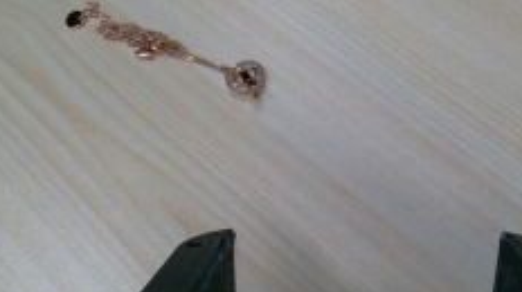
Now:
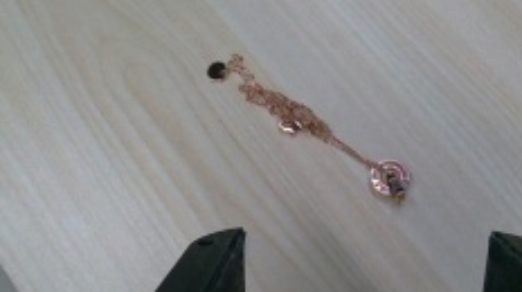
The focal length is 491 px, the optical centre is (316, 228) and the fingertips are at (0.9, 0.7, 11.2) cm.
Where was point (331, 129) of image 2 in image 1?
[186, 46]
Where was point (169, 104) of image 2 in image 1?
[33, 57]
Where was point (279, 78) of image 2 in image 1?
[133, 14]
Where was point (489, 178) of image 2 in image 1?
[342, 59]
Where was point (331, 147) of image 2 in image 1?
[188, 62]
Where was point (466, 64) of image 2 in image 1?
out of view
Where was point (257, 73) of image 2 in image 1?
[112, 13]
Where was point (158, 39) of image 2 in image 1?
[19, 4]
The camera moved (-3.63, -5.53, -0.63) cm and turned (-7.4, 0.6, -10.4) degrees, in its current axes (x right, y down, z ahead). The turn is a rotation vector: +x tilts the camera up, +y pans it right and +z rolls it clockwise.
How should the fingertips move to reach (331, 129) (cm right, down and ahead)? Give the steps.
Same point in image 1: (186, 46)
Lens distortion: small
Without the rotation = (186, 46) rotated by (7.4, -0.6, 10.4) degrees = (215, -53)
Shift in y = -53 − 129 = -182 px
Pixels from centre = -53 − 228 = -281 px
Depth = (focal length × move down − pixels from centre × move ahead) ÷ shift = (491 × (-5.53) − (-281) × (-0.63)) ÷ (-182) = (-2715.23 − 177.03) ÷ (-182) = -2892.26 ÷ (-182) = 15.9 cm
Right of the camera = (x − centre x) × depth ÷ focal length = (331 − 316) × 15.9 ÷ 491 = 0.5 cm
Down from the camera = (y − centre y) × depth ÷ focal length = (129 − 228) × 15.9 ÷ 491 = -3.2 cm
Offset = (right, down, depth) − fingertips = (0.5, -3.2, 15.9) − (0.9, 0.7, 11.2) = (-0.4, -3.9, 4.7) cm
Is that point where the fingertips would close? no
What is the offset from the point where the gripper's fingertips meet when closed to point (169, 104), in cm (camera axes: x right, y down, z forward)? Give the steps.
Same point in image 1: (33, 57)
Lens distortion: small
Without the rotation = (33, 57) rotated by (7.4, -0.6, 10.4) degrees = (52, -73)
Shift in y = -73 − 104 = -177 px
Pixels from centre = -73 − 228 = -301 px
Depth = (focal length × move down − pixels from centre × move ahead) ÷ shift = (491 × (-5.53) − (-301) × (-0.63)) ÷ (-177) = (-2715.23 − 189.63) ÷ (-177) = -2904.86 ÷ (-177) = 16.4 cm
Right of the camera = (x − centre x) × depth ÷ focal length = (169 − 316) × 16.4 ÷ 491 = -4.9 cm
Down from the camera = (y − centre y) × depth ÷ focal length = (104 − 228) × 16.4 ÷ 491 = -4.1 cm
Offset = (right, down, depth) − fingertips = (-4.9, -4.1, 16.4) − (0.9, 0.7, 11.2) = (-5.8, -4.8, 5.2) cm
Is that point where the fingertips would close? no
